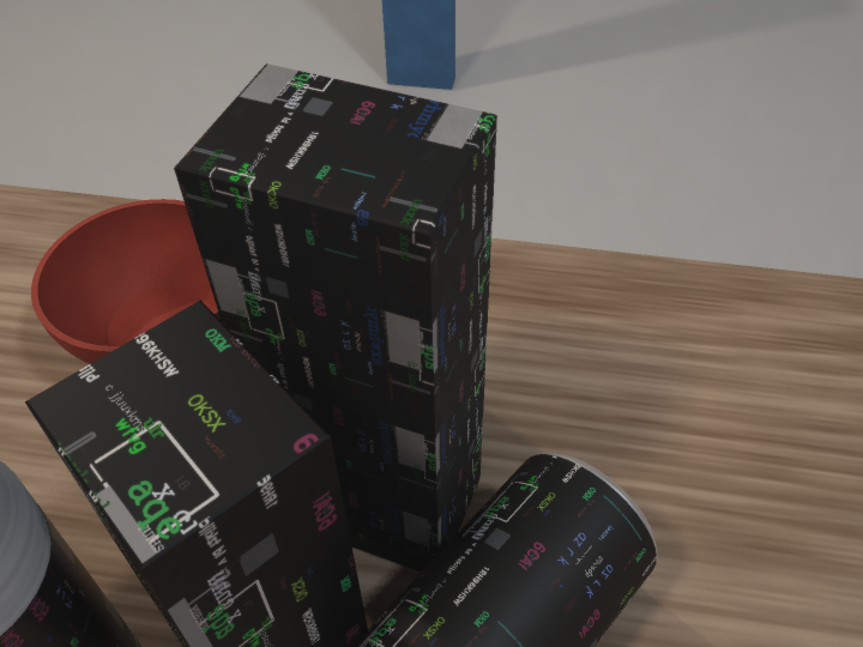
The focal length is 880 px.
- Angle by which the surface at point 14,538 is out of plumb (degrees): 25
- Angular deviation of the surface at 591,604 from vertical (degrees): 37
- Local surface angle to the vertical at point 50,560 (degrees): 1
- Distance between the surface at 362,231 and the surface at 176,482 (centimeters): 7.9
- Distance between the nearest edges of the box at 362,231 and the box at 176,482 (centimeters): 1.2
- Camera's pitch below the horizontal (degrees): 50
